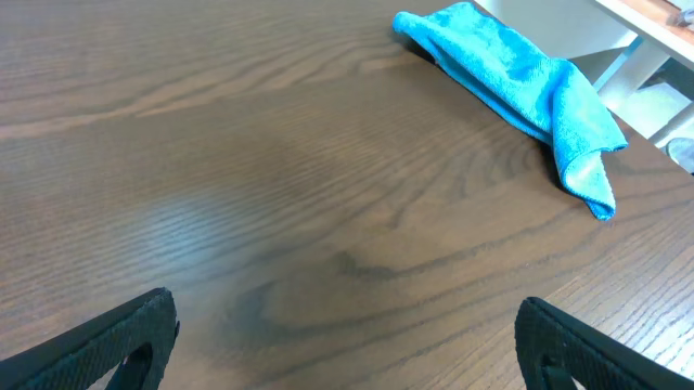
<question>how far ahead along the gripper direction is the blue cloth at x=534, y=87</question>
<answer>That'd be 0.311 meters.</answer>
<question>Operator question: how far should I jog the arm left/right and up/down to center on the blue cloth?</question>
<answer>Shift 0.198 meters right and 0.020 meters up.</answer>
